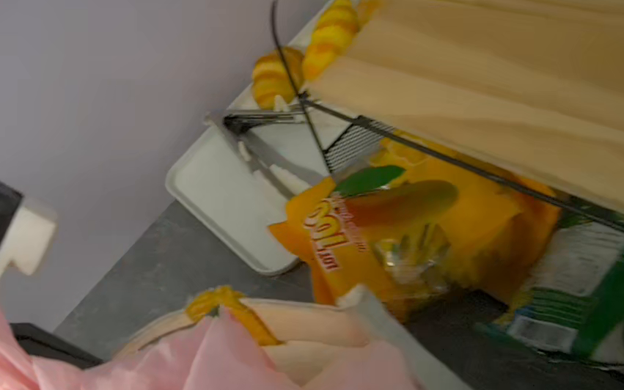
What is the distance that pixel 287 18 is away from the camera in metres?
0.761

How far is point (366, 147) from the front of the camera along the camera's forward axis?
0.482 metres

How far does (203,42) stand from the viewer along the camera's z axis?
67.4 cm

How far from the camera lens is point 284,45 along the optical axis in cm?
70.7

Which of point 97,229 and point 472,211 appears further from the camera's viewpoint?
point 97,229

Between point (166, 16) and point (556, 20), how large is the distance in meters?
0.426

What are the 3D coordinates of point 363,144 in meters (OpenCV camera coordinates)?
(0.040, -0.041, 0.490)

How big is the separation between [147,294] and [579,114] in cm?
44.9

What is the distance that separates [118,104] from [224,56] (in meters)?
0.166

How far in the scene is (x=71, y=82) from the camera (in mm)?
561

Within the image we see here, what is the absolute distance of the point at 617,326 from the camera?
0.347 meters

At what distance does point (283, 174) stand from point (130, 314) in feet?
0.797

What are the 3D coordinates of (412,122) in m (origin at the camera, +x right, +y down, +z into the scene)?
(0.058, -0.042, 0.361)

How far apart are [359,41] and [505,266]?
0.195 m

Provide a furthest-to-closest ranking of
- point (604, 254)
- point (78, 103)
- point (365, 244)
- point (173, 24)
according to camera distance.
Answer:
1. point (173, 24)
2. point (78, 103)
3. point (365, 244)
4. point (604, 254)

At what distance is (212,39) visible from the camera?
0.684 metres

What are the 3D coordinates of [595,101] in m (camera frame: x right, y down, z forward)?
(0.140, -0.042, 0.324)

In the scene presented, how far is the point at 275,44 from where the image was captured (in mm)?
757

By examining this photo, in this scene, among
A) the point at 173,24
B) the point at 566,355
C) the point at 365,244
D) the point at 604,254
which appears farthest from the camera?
the point at 173,24

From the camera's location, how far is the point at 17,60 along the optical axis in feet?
1.672

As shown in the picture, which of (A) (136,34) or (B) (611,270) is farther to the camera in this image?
(A) (136,34)

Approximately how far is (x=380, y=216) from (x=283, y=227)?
0.089 metres

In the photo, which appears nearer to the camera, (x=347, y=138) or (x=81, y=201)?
(x=347, y=138)
